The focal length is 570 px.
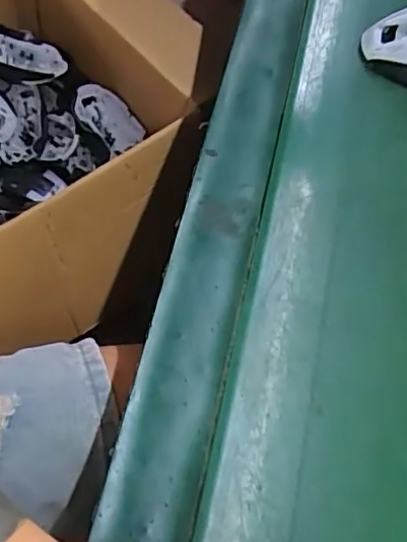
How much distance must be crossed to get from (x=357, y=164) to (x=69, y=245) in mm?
281

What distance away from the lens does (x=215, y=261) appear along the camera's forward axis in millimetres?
388

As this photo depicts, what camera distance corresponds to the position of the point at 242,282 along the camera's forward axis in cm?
38.8

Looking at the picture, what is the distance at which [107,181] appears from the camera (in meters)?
0.568

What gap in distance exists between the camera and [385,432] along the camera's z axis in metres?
0.362

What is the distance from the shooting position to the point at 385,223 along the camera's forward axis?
1.424 feet

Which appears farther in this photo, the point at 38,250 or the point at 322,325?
the point at 38,250

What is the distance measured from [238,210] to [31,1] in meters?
0.515

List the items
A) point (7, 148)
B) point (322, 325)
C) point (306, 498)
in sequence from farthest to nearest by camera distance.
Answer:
1. point (7, 148)
2. point (322, 325)
3. point (306, 498)

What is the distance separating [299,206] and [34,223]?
0.256 metres

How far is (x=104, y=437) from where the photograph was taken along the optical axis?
1.281 ft

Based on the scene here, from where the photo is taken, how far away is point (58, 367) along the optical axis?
413 millimetres

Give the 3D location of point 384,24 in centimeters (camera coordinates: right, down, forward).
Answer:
(14.4, -20.1, 50.4)

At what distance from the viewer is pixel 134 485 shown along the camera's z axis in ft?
1.013

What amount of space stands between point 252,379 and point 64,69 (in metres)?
0.507

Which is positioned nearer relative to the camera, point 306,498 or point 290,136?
point 306,498

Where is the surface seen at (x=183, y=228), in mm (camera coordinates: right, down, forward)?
(-15, -28, 390)

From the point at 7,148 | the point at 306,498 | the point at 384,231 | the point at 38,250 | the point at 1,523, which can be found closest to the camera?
the point at 1,523

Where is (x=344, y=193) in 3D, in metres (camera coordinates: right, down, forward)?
(0.099, -0.056, 0.437)

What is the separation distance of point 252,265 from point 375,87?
0.675 ft

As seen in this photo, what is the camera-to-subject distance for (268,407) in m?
0.352

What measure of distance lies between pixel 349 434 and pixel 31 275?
0.348m

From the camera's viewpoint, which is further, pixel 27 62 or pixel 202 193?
pixel 27 62
